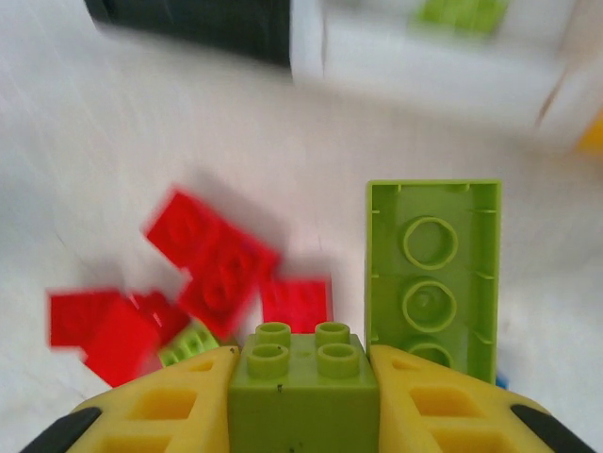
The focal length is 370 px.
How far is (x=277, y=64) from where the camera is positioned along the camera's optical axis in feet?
0.557

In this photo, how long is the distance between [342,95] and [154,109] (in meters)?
0.114

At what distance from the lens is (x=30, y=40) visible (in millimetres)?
253

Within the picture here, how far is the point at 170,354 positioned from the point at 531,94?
7.71 inches

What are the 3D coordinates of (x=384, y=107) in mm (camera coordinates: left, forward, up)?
(-45, 190, 62)

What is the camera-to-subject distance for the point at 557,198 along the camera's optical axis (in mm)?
167

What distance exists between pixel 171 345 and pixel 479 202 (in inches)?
6.32

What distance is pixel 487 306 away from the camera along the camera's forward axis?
96 millimetres

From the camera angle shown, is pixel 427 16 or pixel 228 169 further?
pixel 228 169

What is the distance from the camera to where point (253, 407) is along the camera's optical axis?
7.2 centimetres

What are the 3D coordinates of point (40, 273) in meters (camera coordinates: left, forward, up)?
(0.166, 0.237, -0.029)

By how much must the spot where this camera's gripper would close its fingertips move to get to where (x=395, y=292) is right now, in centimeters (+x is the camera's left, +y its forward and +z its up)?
(-2.5, 0.7, 1.8)

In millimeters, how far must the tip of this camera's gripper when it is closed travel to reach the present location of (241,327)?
112

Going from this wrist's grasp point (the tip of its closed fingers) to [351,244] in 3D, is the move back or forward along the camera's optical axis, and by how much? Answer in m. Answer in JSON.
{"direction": "forward", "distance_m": 0.096}

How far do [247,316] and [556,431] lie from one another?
15.9 centimetres

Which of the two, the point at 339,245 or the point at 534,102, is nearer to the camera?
the point at 534,102

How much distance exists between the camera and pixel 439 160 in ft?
0.594

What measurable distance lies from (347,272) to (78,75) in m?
0.215

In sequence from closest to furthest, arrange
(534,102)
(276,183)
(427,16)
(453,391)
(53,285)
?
1. (453,391)
2. (534,102)
3. (427,16)
4. (276,183)
5. (53,285)

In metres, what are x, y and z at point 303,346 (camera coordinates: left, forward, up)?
(-0.002, 0.091, -0.029)

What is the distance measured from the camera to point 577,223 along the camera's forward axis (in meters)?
0.164

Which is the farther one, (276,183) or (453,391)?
(276,183)

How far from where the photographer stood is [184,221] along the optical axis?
0.189 metres

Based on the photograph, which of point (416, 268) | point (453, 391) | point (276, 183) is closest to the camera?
point (453, 391)

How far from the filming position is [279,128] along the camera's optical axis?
0.667 ft

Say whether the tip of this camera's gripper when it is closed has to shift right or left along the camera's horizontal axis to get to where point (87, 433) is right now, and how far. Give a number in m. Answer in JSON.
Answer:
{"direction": "left", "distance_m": 0.034}
